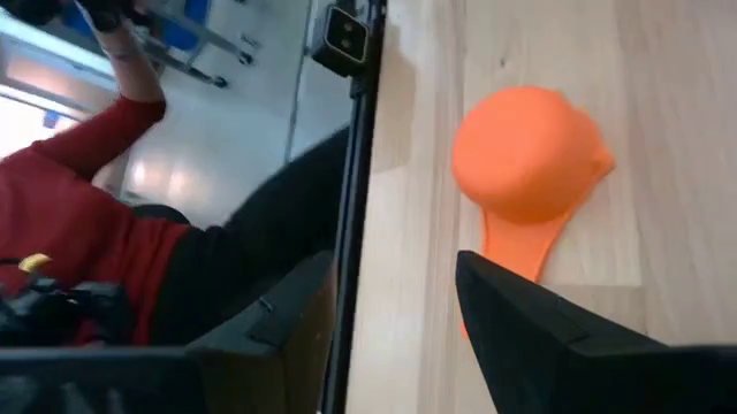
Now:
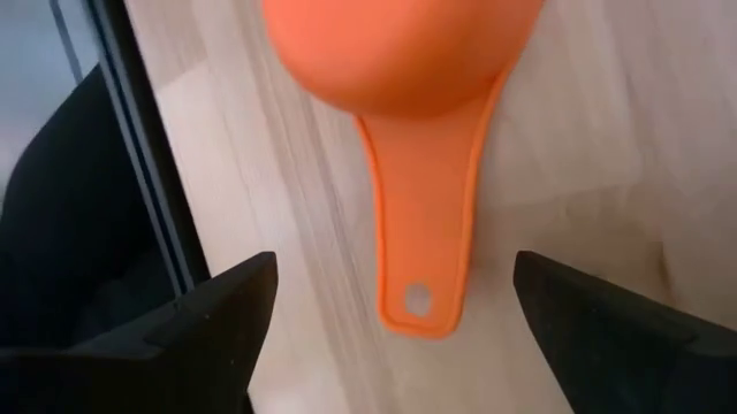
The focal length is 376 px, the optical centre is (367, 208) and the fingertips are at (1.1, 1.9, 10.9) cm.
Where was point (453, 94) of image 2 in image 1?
[536, 214]
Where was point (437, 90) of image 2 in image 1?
[526, 208]
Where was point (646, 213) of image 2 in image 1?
[639, 307]
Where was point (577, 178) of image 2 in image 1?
[602, 278]
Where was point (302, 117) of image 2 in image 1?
[452, 212]
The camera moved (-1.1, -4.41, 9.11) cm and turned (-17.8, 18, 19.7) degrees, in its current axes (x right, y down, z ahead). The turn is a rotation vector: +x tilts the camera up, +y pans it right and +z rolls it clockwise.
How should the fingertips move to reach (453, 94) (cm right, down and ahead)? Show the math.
Match in image 1: (536, 214)
Lens distortion: small
Without the rotation = (536, 214) rotated by (17.8, -18, -19.7) degrees = (388, 62)
Disparity in x = 388 - 453 = -65 px
Pixels from centre = 388 - 367 = 21 px
Depth = (focal length * move right - pixels from centre * move ahead) / disparity = (376 * (-1.1) - 21 * 9.11) / (-65) = (-413.6 - 191.31) / (-65) = -604.91 / (-65) = 9.3 cm
Right of the camera = (x - centre x) * depth / focal length = (453 - 367) * 9.3 / 376 = 2.1 cm
Down from the camera = (y - centre y) * depth / focal length = (94 - 208) * 9.3 / 376 = -2.8 cm
From the fingertips = (right, down, depth) - fingertips = (2.1, -2.8, 9.3) - (1.1, 1.9, 10.9) = (1.0, -4.7, -1.6) cm
If I closed now, would that point be between the fingertips? no
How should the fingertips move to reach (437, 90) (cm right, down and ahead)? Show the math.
Match in image 1: (526, 208)
Lens distortion: small
Without the rotation = (526, 208) rotated by (17.8, -18, -19.7) degrees = (377, 59)
Disparity in x = 377 - 437 = -60 px
Pixels from centre = 377 - 367 = 10 px
Depth = (focal length * move right - pixels from centre * move ahead) / disparity = (376 * (-1.1) - 10 * 9.11) / (-60) = (-413.6 - 91.1) / (-60) = -504.7 / (-60) = 8.4 cm
Right of the camera = (x - centre x) * depth / focal length = (437 - 367) * 8.4 / 376 = 1.6 cm
Down from the camera = (y - centre y) * depth / focal length = (90 - 208) * 8.4 / 376 = -2.6 cm
From the fingertips = (right, down, depth) - fingertips = (1.6, -2.6, 8.4) - (1.1, 1.9, 10.9) = (0.5, -4.5, -2.5) cm
If I closed now, would that point be between the fingertips? no
